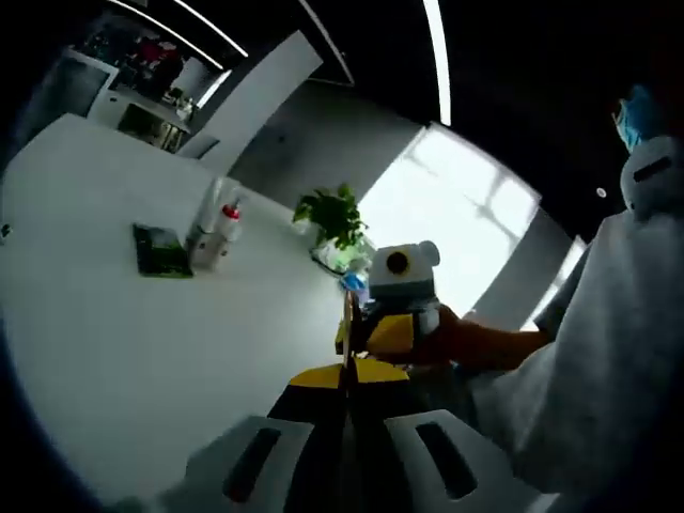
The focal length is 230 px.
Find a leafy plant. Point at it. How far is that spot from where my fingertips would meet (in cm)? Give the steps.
Where the fingertips would meet: at (341, 343), depth: about 12.4 cm
Leafy plant: at (331, 211), depth: about 114.7 cm
Ahead = object depth - fingertip depth = 114.7 - 12.4 = 102.3 cm
Right of the fingertips: about -6.9 cm
Down from the fingertips: about -28.0 cm
Distance = sqrt(ahead^2 + right^2 + down^2) = sqrt(102.3^2 + (-6.9)^2 + (-28.0)^2) = 106.3 cm
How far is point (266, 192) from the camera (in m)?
3.14
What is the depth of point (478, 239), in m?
2.22
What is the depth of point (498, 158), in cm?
217.6
